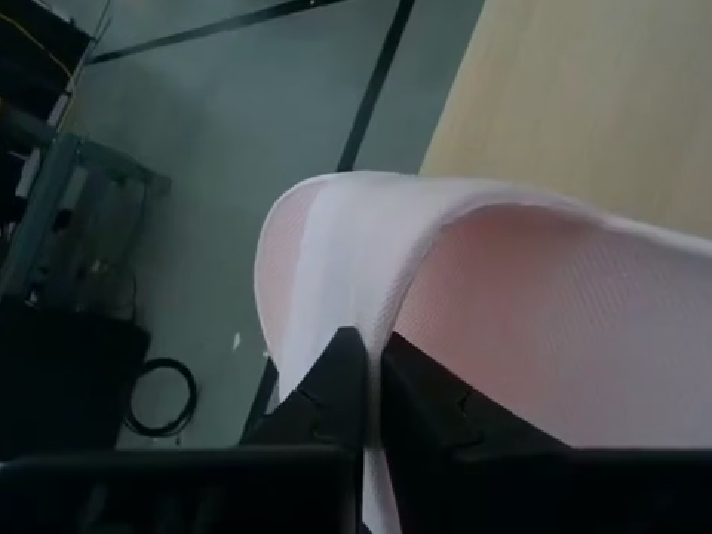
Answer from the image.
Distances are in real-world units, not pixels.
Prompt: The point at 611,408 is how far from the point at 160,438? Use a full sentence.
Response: The estimated distance from the point at 611,408 to the point at 160,438 is 2.03 m.

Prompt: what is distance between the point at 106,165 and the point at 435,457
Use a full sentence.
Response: From the point at 106,165 to the point at 435,457 it is 2.54 m.

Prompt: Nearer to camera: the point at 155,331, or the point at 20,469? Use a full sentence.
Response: Of the point at 155,331 and the point at 20,469, the one in front from the camera's view is the point at 20,469.

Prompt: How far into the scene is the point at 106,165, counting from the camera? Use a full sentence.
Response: The range from the camera to the point at 106,165 is 2.24 m.

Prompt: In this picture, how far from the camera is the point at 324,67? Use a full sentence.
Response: Measured from the camera, the point at 324,67 is 1.91 m away.

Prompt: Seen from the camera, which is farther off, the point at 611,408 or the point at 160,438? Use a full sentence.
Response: Between the point at 611,408 and the point at 160,438, the object deeper in the scene is the point at 160,438.

